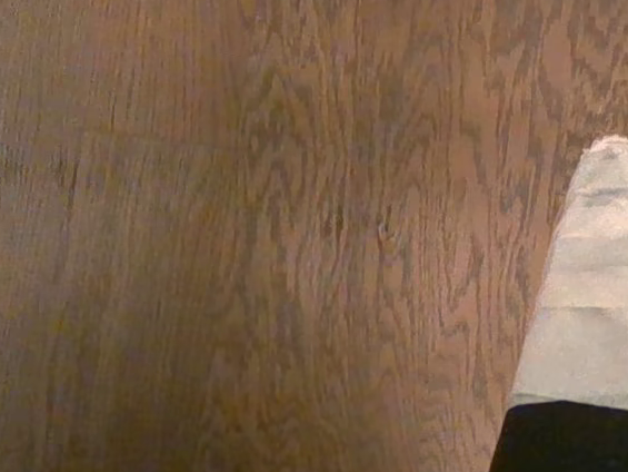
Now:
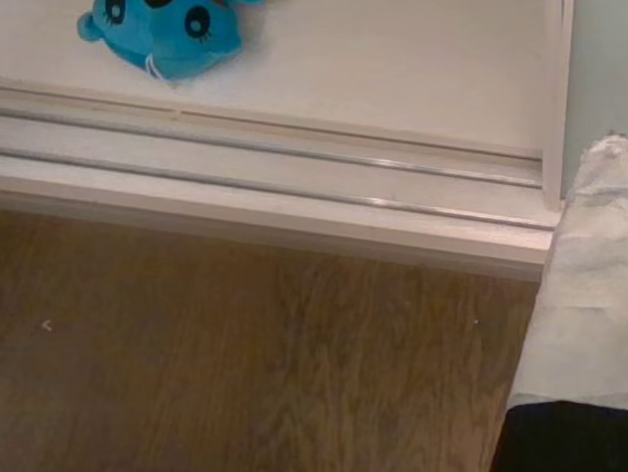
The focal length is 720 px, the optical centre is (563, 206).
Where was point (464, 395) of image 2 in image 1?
[476, 55]
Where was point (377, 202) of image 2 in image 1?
out of view
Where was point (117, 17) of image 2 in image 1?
out of view
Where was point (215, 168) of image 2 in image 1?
out of view
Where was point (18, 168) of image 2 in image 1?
out of view
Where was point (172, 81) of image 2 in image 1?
out of view
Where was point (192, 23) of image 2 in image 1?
out of view
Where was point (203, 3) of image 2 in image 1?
out of view
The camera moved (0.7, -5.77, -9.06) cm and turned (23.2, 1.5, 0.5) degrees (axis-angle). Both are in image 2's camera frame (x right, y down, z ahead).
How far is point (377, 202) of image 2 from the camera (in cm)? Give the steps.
In image 1: out of view, so can't triangulate
Estimated depth ≈ 65.6 cm
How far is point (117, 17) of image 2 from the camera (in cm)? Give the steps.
In image 1: out of view, so can't triangulate
Estimated depth ≈ 62.6 cm
